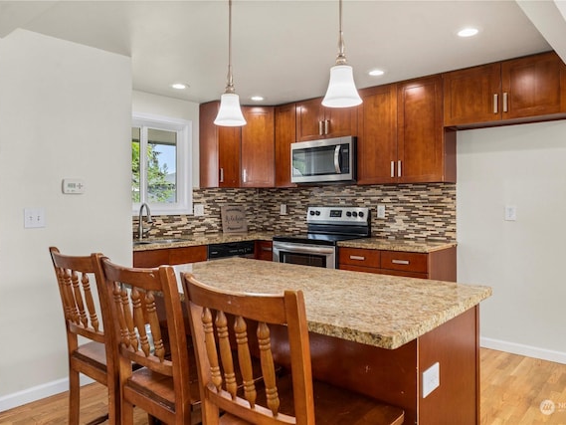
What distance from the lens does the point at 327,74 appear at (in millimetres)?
3480

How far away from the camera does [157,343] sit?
1.41m

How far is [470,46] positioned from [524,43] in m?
0.33

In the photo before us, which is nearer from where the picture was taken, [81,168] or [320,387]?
[320,387]

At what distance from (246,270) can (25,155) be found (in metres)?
1.53

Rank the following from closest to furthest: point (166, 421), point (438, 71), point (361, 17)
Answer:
point (166, 421) → point (361, 17) → point (438, 71)

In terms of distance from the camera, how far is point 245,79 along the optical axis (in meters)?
3.62

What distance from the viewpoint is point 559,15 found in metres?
1.85

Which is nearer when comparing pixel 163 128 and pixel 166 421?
pixel 166 421

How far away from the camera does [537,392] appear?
2.66 metres

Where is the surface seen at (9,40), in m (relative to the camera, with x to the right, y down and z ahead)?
(-1.55, -0.98, 2.54)

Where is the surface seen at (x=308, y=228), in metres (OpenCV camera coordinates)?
(0.28, 0.17, 4.70)

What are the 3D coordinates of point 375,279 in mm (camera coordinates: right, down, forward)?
(401, 288, 1889)

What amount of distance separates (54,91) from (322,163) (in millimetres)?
2270

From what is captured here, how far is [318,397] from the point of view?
4.39 ft

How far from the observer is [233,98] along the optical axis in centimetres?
216

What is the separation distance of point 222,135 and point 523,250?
9.61 feet

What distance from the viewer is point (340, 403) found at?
4.29 feet

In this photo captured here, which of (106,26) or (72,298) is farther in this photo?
(106,26)

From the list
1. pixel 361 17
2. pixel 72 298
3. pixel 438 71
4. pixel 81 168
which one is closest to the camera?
pixel 72 298

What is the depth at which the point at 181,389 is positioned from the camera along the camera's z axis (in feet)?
4.40

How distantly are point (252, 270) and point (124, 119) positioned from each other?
1593 millimetres

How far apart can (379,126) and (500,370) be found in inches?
83.4
